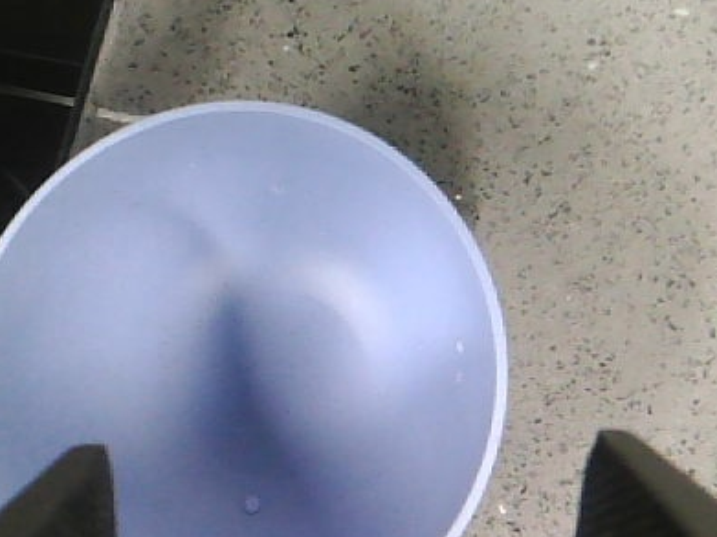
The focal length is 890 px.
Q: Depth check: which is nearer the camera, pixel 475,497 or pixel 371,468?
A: pixel 475,497
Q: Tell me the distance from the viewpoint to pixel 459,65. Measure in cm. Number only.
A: 32.3
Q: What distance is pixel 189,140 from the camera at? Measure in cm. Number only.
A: 25.7
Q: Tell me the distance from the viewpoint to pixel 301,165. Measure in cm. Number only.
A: 26.3
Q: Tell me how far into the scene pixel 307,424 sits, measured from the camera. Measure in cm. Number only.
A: 29.5
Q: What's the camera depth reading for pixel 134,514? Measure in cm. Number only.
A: 26.3
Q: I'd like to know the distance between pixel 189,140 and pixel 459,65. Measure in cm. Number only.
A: 11.4
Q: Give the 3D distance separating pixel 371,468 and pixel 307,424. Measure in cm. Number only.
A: 2.6
